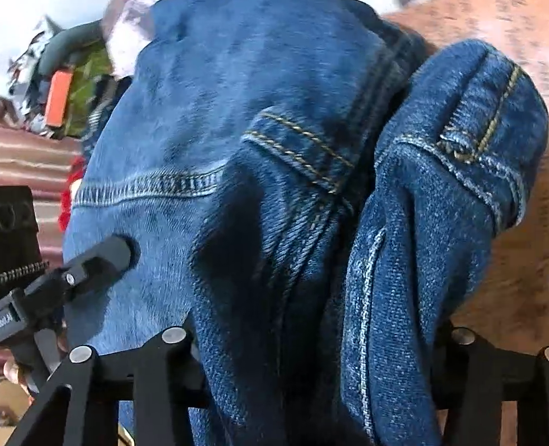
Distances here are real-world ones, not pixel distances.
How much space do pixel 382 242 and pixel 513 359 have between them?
49 millimetres

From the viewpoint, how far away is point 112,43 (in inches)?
21.38

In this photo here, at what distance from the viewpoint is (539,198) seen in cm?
11.0

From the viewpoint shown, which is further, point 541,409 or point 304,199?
point 304,199

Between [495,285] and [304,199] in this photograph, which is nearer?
[304,199]

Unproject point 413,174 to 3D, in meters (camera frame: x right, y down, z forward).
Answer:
(0.034, -0.011, 0.074)

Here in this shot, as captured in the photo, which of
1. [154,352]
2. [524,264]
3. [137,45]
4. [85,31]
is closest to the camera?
[154,352]

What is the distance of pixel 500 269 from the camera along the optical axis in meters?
0.123

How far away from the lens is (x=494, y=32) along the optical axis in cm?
12.0

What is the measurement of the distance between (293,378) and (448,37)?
0.180m

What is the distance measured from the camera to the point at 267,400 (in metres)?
0.071

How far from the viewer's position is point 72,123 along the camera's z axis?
58.48 inches

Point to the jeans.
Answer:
(239, 140)

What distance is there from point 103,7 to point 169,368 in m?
1.859

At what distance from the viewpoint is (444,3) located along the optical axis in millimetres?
141

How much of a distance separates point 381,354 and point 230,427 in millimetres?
39

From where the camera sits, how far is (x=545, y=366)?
2.09 inches

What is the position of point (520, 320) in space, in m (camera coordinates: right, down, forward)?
(0.111, 0.048, 0.114)
